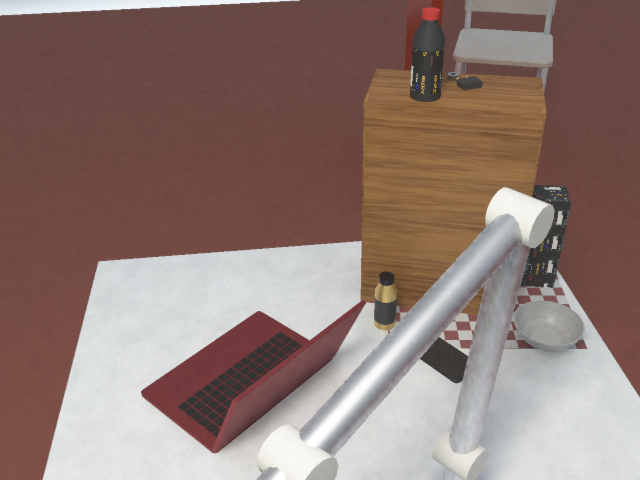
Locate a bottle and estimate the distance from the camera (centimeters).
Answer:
(385,302), 141.1 centimeters

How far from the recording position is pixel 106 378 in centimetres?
135.6

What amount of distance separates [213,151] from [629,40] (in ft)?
9.76

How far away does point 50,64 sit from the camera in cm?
454.7

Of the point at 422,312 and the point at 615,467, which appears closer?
the point at 422,312

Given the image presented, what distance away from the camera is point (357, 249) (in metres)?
1.69

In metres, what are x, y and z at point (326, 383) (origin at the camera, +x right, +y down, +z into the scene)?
(0.012, 0.269, 1.334)

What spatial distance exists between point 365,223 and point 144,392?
529 mm

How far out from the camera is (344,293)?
61.25 inches

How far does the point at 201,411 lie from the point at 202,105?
292.9cm

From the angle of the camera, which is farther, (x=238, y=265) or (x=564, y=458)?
(x=238, y=265)

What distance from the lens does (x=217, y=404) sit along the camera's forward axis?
4.194ft

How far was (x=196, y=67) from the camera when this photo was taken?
4452 mm

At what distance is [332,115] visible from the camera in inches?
150.35

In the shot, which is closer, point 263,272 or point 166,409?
point 166,409

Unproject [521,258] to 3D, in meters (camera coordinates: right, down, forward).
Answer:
(0.231, 0.021, 0.816)

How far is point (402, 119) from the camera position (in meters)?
1.28

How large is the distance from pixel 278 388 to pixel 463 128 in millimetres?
557

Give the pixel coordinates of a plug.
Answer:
(469, 83)
